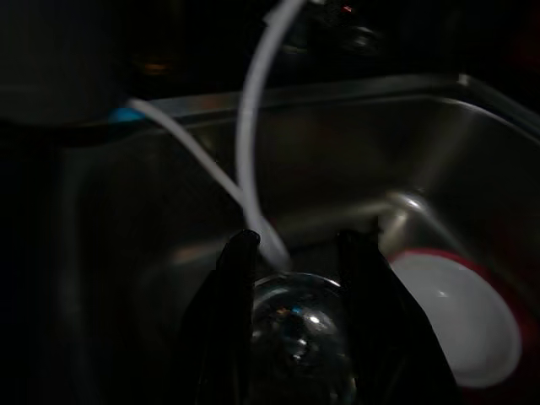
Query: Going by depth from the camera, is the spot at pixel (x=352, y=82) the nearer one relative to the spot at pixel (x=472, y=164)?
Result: yep
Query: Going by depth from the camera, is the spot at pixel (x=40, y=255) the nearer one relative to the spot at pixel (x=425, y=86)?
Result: yep
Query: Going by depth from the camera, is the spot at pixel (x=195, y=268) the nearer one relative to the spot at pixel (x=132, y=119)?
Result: nope
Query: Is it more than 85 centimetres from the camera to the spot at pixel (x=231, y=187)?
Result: nope
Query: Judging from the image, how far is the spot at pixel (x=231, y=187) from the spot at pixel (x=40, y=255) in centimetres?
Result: 18.7 centimetres
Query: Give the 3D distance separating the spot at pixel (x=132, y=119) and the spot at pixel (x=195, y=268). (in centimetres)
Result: 20.1 centimetres
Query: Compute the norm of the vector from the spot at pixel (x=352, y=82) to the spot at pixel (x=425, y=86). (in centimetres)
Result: 11.5 centimetres
